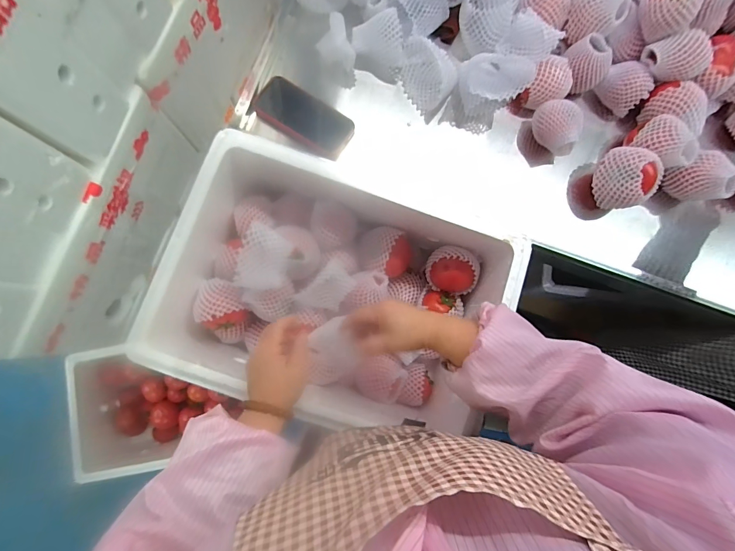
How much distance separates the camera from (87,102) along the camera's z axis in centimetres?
53.4

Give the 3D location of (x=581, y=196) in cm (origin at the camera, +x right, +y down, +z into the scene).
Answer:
(37.5, -13.9, 60.8)

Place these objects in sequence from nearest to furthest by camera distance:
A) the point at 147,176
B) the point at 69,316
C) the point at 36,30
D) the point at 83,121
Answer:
the point at 36,30, the point at 83,121, the point at 69,316, the point at 147,176

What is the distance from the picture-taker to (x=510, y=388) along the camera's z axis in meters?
0.36

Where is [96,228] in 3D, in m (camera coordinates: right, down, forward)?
(-0.489, -0.084, 0.627)

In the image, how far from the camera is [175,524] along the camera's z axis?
1.009 feet

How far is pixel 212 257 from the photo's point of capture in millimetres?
585

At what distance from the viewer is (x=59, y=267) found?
59.9 centimetres

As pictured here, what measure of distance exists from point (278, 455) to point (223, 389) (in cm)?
13.6

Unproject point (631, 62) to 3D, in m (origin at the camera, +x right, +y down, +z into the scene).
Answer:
(0.438, -0.353, 0.576)

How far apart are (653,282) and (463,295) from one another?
304 millimetres

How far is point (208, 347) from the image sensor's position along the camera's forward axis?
583mm

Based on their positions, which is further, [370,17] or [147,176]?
[147,176]

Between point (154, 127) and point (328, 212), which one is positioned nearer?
point (328, 212)

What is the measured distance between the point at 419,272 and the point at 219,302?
0.37 m

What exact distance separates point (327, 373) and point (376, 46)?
568mm

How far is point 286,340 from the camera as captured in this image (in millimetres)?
446

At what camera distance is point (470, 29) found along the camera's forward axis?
0.58 metres

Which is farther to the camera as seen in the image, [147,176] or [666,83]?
[147,176]

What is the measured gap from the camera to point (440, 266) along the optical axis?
0.61m

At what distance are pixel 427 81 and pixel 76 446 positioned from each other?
4.305ft

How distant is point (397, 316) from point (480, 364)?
11.8 centimetres

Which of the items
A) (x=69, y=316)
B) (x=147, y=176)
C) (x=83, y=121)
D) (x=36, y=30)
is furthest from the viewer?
(x=147, y=176)
